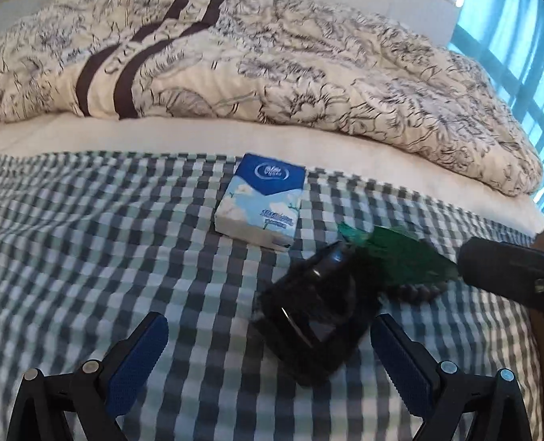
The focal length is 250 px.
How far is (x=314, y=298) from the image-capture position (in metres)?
0.101

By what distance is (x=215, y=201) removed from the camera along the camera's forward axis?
7.18 inches

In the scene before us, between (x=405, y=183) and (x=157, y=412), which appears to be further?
(x=405, y=183)

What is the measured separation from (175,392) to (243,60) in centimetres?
37.1

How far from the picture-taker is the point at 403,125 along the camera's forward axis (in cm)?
28.9

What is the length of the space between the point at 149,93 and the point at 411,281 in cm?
35.1

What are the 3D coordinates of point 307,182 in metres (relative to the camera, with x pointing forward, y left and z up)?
(0.216, -0.031, 0.034)

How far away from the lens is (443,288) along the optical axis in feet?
0.537

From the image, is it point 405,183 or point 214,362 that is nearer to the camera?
point 214,362

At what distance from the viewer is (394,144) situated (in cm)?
32.3

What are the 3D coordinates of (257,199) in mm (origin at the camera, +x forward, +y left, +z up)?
(164, 10, 14)

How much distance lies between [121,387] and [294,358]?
72 millimetres

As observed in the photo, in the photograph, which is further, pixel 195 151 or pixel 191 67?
pixel 191 67

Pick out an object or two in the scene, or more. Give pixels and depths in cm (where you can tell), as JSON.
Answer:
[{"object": "black case", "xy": [314, 323], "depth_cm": 9.7}, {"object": "tissue pack", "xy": [264, 201], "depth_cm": 16.5}, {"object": "checked cloth", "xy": [78, 251], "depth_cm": 13.5}, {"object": "green net bag", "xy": [403, 259]}]

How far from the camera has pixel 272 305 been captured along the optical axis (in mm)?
96

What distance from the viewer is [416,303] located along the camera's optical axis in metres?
0.152

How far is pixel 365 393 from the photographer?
4.05 inches

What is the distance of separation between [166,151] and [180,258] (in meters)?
0.140
